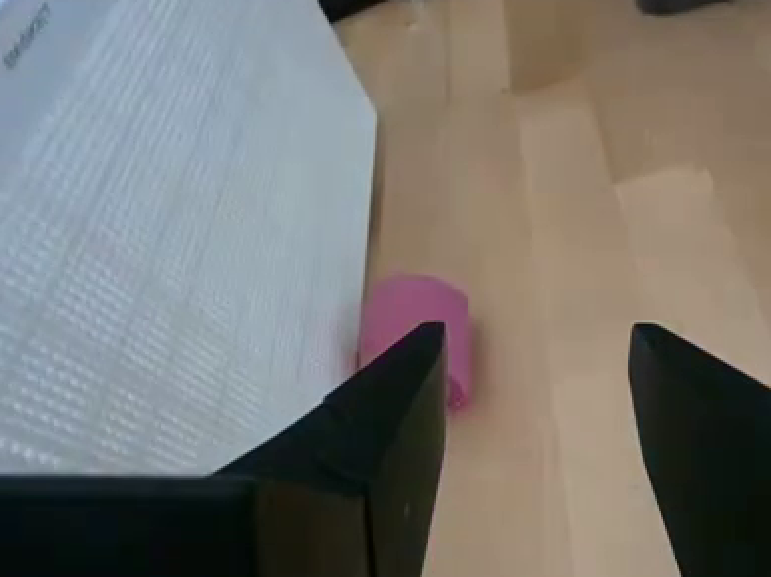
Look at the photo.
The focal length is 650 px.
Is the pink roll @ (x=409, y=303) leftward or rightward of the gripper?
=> left
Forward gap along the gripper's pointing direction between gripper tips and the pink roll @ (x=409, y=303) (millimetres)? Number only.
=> 179
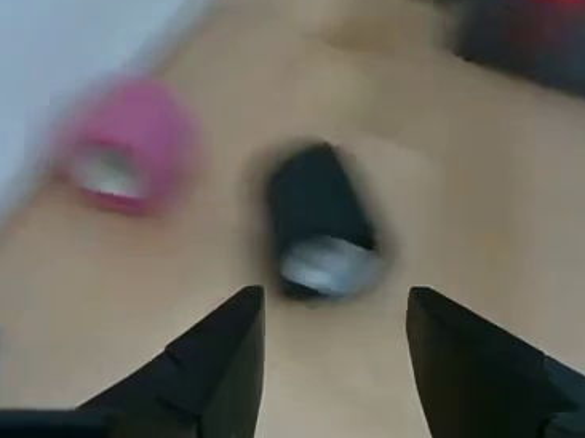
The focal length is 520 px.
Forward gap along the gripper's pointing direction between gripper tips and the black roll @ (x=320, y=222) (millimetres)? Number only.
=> 96
